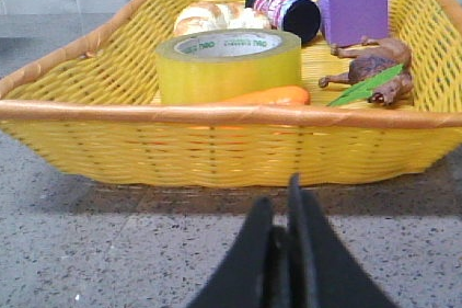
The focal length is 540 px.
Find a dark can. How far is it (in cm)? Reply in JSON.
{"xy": [283, 12], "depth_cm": 52.5}
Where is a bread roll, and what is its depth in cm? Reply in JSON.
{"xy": [208, 16], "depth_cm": 51.0}
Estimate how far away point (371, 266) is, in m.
0.25
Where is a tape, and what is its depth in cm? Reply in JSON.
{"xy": [229, 65], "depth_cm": 35.8}
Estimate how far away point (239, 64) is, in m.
0.36
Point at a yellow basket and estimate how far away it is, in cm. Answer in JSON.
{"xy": [256, 146], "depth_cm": 28.4}
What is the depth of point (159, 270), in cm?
26.0
